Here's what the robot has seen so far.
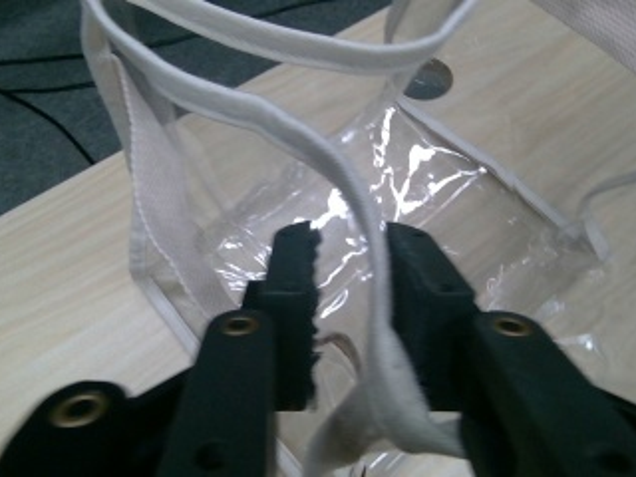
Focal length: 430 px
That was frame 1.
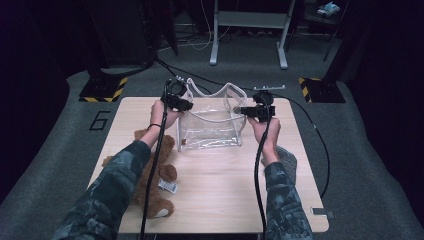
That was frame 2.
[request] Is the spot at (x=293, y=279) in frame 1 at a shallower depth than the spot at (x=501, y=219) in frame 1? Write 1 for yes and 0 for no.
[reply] 1
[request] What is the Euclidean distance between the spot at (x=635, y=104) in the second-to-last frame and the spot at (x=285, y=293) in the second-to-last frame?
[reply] Approx. 39.7 centimeters
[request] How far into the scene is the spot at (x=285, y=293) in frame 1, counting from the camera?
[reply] Approx. 7.8 centimeters
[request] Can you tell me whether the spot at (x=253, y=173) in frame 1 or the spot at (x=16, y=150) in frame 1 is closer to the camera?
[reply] The spot at (x=253, y=173) in frame 1
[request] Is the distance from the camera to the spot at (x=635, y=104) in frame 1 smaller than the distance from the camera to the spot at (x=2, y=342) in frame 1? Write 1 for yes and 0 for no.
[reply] 0
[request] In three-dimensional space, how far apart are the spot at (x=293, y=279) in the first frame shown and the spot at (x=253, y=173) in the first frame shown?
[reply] Approx. 26.5 centimeters
